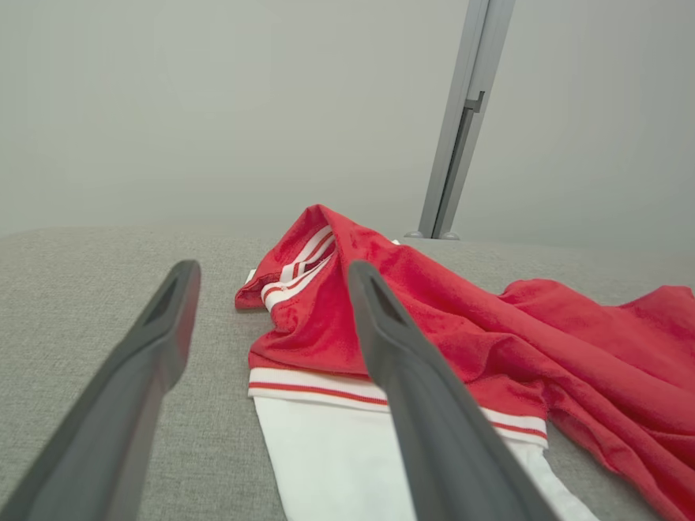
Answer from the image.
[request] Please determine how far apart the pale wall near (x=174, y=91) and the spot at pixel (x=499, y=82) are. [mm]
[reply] 556
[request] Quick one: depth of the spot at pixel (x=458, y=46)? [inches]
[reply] 25.2
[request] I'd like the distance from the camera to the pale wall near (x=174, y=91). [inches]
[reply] 24.7
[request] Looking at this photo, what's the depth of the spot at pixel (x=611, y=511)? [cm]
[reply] 21.2
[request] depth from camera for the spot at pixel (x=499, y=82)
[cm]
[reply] 67.7
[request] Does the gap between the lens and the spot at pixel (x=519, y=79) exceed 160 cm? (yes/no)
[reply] no
